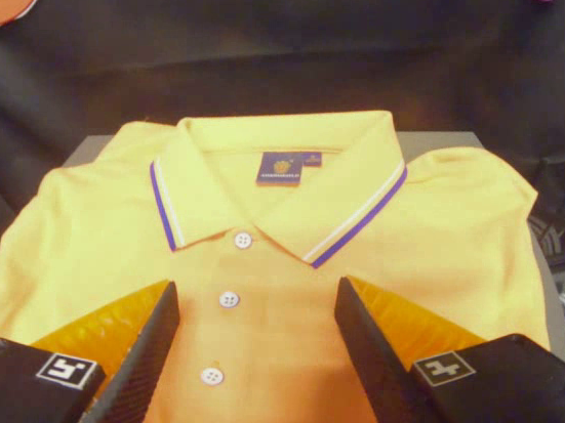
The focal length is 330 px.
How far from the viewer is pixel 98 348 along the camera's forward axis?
0.086m

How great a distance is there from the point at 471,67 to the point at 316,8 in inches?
13.50

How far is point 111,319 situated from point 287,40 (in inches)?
22.63

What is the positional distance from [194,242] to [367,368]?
0.120m

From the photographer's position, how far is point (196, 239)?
18.0 cm

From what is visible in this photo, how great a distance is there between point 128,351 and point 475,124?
31.20 inches

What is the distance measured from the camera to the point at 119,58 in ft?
1.780

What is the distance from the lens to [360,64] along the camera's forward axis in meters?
0.546

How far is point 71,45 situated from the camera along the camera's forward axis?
1.649 feet

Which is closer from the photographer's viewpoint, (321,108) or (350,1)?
(350,1)

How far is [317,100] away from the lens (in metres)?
0.621

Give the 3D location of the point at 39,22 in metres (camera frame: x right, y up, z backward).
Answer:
(-0.521, 0.434, -0.438)

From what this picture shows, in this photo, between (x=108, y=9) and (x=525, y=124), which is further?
(x=525, y=124)

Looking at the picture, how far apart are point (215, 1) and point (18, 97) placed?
59.5 centimetres

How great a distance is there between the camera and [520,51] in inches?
18.64

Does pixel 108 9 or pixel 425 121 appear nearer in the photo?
pixel 108 9

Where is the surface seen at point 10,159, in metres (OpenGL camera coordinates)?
(-0.812, 0.135, -0.729)

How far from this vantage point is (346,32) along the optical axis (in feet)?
1.612

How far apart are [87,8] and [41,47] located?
0.172 meters

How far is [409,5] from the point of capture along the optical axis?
0.427 meters

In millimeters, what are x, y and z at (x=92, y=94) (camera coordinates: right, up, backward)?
(-431, 287, -612)
